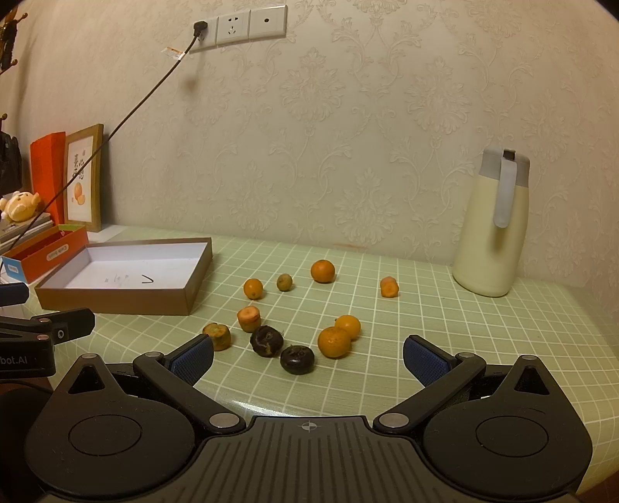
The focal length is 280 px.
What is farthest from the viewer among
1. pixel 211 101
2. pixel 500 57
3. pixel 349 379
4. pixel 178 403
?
pixel 211 101

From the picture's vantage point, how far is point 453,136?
503 mm

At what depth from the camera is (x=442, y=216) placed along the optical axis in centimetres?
58.0

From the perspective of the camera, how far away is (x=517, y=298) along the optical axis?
474 mm

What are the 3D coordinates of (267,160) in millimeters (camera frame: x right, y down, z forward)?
(-97, -244, 627)

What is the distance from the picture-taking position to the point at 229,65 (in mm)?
544

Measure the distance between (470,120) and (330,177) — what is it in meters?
0.334

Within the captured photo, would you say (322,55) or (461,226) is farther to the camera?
(461,226)

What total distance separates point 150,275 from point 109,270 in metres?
0.119

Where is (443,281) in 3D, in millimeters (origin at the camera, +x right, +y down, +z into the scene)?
(264, 28, 533)

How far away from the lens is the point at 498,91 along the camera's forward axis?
0.428m

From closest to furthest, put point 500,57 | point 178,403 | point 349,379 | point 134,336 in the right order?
point 178,403 < point 349,379 < point 134,336 < point 500,57

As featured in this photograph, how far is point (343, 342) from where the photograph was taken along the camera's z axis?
1.094ft

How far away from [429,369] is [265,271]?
1.514 ft

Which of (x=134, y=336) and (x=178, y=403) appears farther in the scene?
(x=134, y=336)

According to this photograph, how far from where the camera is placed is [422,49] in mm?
439

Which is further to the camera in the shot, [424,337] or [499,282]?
[499,282]

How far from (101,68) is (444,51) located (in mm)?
1005

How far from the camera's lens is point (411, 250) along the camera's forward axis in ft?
2.067

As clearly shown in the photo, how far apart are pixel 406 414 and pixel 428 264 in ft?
1.942

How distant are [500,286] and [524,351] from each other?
160mm

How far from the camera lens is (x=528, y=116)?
0.427 m

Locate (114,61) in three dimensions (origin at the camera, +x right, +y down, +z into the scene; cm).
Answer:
(-61.9, -64.9, 57.7)
